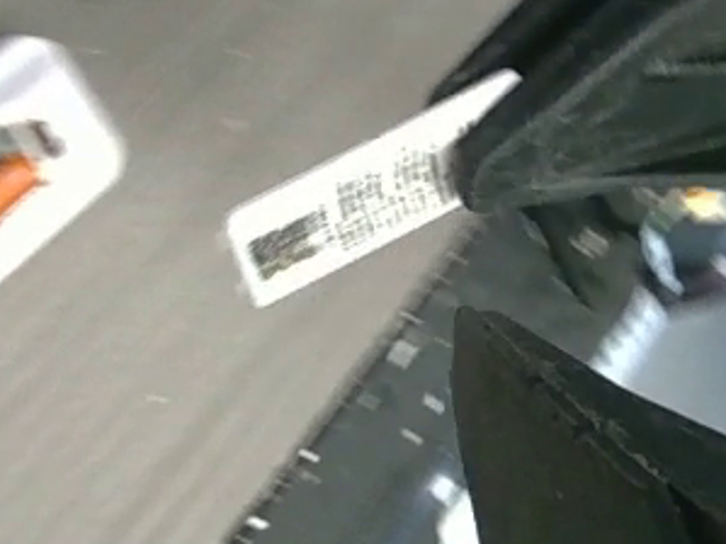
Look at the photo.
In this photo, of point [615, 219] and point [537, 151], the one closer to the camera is point [537, 151].
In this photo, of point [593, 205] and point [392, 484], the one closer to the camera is point [392, 484].
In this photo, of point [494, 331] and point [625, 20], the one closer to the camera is point [494, 331].
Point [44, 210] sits 27.7 centimetres from the camera.
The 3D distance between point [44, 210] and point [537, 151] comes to 15.2 centimetres.
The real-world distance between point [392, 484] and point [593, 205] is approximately 16.1 centimetres.
